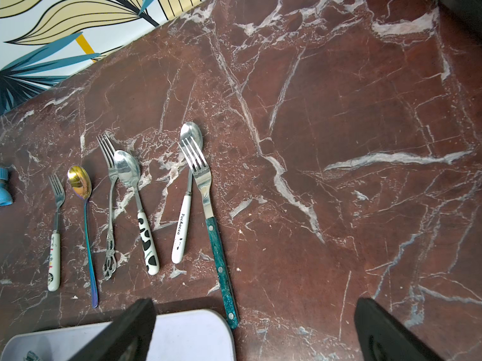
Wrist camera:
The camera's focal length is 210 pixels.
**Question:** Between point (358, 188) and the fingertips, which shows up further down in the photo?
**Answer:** the fingertips

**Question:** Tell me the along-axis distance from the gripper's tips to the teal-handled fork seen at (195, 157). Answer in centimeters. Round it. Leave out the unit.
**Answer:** 21

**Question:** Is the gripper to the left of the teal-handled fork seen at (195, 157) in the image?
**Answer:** no

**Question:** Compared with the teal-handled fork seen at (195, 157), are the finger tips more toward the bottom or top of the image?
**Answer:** bottom

